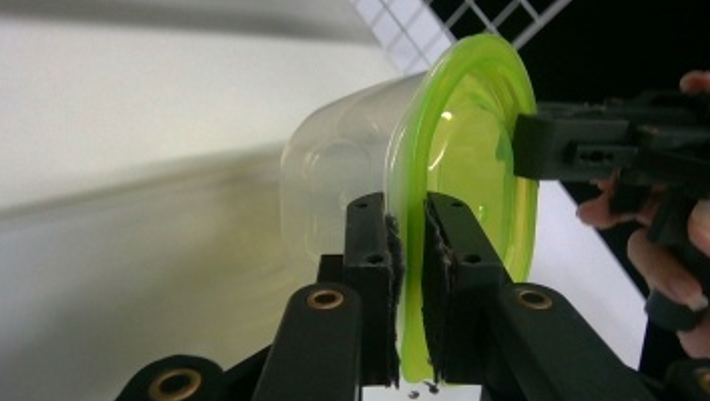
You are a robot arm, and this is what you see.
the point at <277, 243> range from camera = 20.7 centimetres.
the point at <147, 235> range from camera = 17.0 centimetres.
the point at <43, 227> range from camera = 15.0 centimetres.
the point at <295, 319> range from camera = 6.6 centimetres.
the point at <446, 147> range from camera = 16.5 centimetres.
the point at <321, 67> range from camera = 29.0 centimetres.
